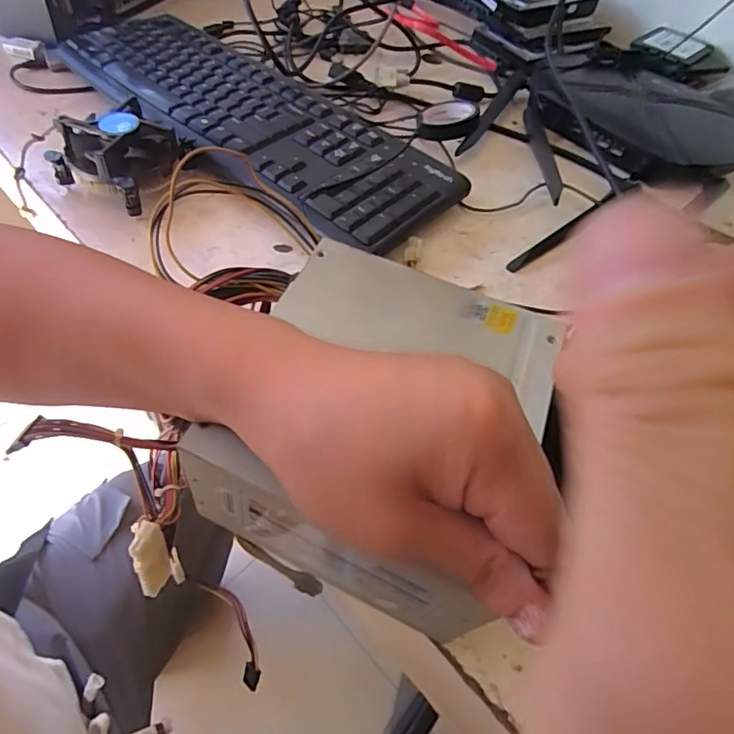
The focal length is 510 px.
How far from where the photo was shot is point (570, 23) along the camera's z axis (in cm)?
61.3

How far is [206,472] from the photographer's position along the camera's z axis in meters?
0.219

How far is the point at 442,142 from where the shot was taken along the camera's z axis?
0.484 m

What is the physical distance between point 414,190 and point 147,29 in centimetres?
35.2

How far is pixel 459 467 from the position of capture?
15.2 centimetres

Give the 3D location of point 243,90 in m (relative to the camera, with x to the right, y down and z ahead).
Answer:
(-0.120, -0.266, 0.454)

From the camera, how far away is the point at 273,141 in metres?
0.423

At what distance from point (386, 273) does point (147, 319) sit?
5.32 inches

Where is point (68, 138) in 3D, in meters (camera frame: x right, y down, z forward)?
(-0.236, -0.181, 0.362)

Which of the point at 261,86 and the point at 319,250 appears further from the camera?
the point at 261,86

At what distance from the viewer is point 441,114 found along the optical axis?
504 mm

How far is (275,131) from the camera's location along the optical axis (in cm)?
43.0

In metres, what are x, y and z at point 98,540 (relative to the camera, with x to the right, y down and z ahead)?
(-0.267, 0.167, 0.491)

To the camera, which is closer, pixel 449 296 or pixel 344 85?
pixel 449 296

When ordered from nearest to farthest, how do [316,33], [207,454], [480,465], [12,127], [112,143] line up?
[480,465]
[207,454]
[112,143]
[12,127]
[316,33]

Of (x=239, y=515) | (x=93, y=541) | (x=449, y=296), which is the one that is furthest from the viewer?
(x=93, y=541)

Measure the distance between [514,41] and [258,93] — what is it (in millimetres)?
369

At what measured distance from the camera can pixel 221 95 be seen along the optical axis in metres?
0.443

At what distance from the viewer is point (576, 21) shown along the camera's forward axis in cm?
61.0

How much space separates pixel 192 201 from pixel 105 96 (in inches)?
6.78

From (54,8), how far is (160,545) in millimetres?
542

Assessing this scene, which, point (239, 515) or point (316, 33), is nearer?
point (239, 515)

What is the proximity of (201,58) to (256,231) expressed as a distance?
22.7 cm
